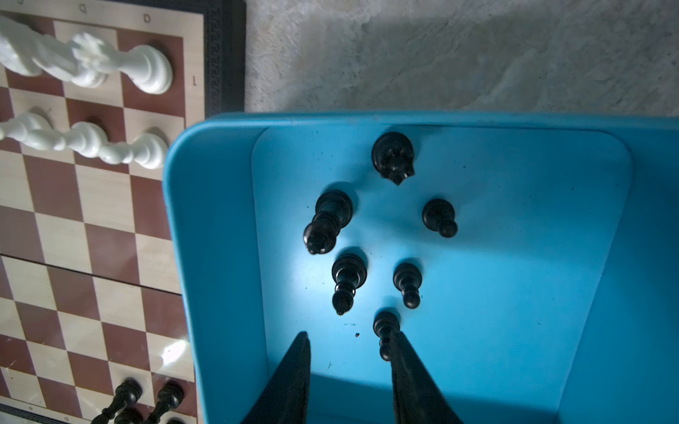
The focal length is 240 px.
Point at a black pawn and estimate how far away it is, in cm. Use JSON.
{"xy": [437, 212], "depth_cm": 11.3}
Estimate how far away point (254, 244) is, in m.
0.134
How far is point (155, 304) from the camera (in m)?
0.143
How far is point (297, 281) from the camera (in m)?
0.142
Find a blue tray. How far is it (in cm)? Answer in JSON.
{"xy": [534, 177], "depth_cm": 11.3}
